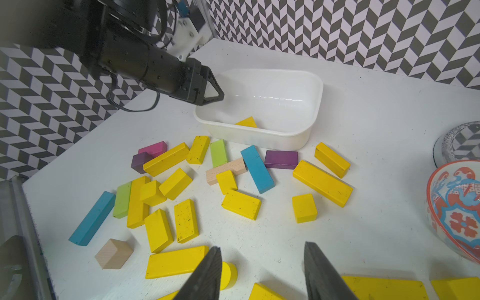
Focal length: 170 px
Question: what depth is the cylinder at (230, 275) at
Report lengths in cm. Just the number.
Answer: 21.6

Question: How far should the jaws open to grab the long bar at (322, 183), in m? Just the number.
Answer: 0.033

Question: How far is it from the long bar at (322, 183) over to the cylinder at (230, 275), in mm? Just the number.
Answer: 183

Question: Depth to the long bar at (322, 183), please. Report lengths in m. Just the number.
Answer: 0.269

